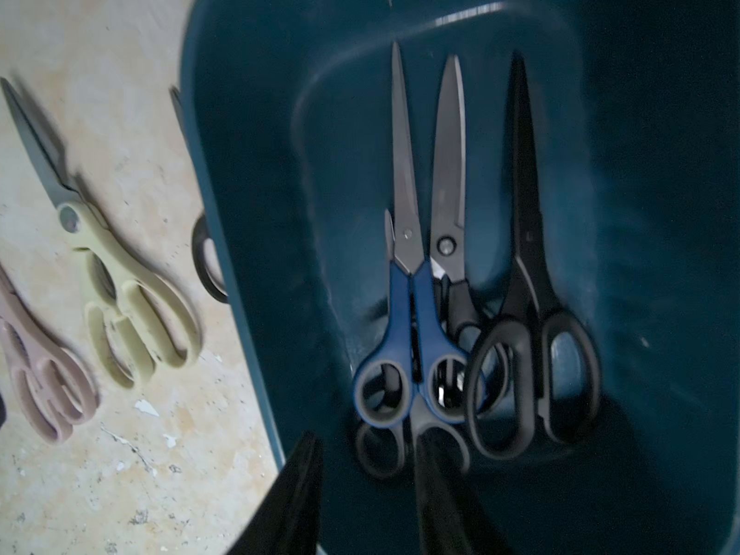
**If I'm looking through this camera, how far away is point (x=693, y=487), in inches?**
4.9 inches

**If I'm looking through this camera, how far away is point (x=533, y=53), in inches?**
5.5 inches

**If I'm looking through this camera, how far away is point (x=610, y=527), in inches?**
5.5 inches

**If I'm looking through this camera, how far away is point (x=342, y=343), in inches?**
7.1 inches

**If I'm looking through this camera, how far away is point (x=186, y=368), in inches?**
8.1 inches

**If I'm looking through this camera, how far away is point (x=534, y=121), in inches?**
5.7 inches

